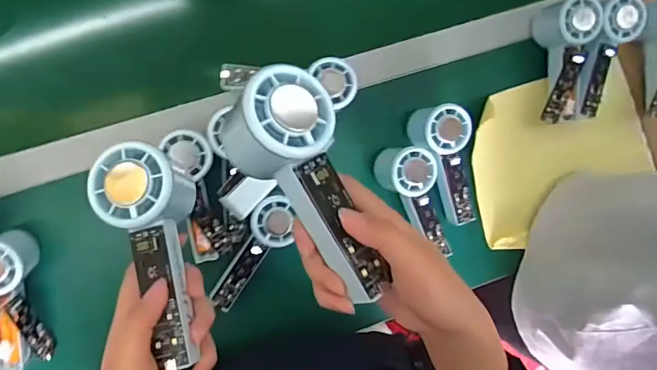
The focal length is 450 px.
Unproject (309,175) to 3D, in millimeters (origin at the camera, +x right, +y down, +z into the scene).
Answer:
(-12, -5, 270)

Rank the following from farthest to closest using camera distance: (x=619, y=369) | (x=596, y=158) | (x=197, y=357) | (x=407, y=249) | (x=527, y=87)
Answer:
(x=596, y=158), (x=527, y=87), (x=619, y=369), (x=197, y=357), (x=407, y=249)

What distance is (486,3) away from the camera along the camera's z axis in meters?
1.202

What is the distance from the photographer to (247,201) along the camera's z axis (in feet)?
1.550

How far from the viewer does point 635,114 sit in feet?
2.209

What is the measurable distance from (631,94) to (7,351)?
0.862m

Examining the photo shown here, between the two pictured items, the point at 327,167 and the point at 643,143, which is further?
the point at 643,143

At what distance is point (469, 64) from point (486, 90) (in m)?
0.046

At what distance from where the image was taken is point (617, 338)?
48.8 cm

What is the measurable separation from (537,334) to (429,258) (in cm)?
40.8

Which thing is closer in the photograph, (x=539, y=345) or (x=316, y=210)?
(x=316, y=210)

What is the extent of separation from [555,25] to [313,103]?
0.448 m

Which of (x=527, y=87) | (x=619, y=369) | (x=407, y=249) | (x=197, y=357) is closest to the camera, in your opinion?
(x=407, y=249)

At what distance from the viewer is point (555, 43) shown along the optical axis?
1.948 ft

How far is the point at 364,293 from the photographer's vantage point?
27.5 cm

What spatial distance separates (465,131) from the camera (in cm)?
54.7

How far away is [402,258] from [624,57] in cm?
60.9

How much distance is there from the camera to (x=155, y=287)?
0.917 ft

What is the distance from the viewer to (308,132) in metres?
0.265

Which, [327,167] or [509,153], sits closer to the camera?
[327,167]

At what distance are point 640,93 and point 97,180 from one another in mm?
701

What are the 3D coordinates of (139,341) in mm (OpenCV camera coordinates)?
(-117, 97, 263)

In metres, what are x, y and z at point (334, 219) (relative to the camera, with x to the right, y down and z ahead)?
(0.003, 0.021, 0.271)
